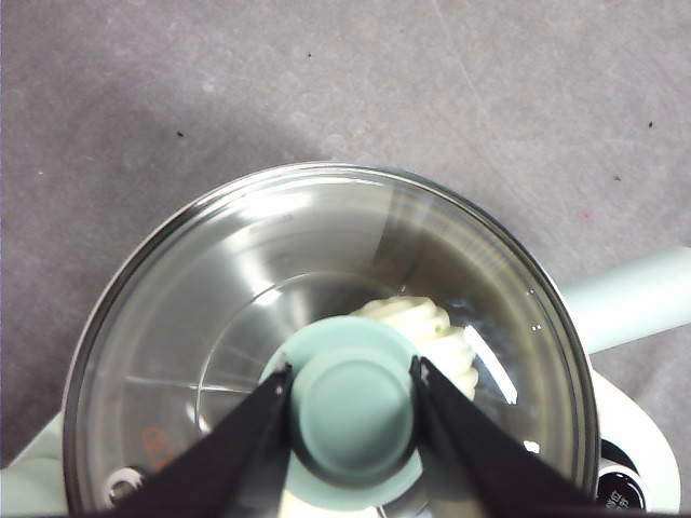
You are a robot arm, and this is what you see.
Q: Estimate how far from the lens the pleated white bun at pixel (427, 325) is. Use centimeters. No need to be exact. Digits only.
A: 18
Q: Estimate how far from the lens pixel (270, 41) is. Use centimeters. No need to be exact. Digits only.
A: 34
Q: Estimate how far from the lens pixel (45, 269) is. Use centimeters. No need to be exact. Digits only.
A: 29
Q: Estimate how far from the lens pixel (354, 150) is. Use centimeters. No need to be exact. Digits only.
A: 33
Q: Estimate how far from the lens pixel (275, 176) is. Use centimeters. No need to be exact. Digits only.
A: 16
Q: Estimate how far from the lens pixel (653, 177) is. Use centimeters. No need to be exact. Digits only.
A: 34
